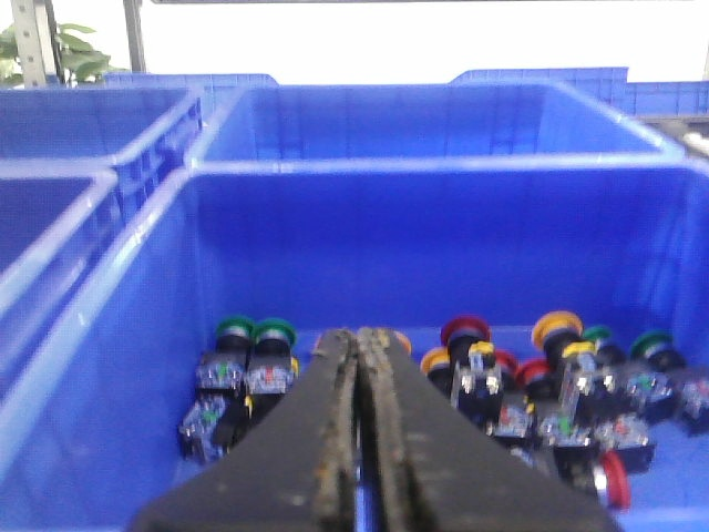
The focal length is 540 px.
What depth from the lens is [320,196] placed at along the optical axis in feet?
1.43

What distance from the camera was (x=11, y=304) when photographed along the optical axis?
28.1 cm

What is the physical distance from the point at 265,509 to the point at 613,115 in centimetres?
59.3

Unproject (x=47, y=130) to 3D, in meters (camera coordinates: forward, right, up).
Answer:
(0.717, -0.400, 0.148)

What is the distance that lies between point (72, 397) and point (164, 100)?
1.796ft

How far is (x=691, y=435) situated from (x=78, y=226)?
0.45 meters

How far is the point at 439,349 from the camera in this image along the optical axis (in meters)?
0.43

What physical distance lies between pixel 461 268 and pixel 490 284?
31 millimetres

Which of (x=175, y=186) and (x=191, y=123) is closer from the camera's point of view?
(x=175, y=186)

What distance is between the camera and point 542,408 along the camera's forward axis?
38.8cm

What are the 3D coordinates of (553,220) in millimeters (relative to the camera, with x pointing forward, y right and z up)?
(455, 164, 20)

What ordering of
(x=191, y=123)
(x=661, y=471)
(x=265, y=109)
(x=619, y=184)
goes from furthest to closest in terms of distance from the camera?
1. (x=265, y=109)
2. (x=191, y=123)
3. (x=619, y=184)
4. (x=661, y=471)

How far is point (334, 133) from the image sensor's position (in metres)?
0.71

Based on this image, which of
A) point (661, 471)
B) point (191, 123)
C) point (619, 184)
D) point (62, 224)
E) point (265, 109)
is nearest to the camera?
point (62, 224)

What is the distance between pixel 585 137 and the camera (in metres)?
0.60

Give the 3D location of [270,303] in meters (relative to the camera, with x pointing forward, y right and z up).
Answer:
(0.478, -0.074, -0.052)

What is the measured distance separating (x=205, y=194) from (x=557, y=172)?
0.919 ft

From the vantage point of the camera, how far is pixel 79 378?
246 millimetres

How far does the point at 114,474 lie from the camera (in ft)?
0.92

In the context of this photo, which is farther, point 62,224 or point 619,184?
point 619,184

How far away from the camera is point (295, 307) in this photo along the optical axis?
1.579ft

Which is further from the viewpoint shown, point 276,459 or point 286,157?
point 286,157

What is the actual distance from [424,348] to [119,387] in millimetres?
268
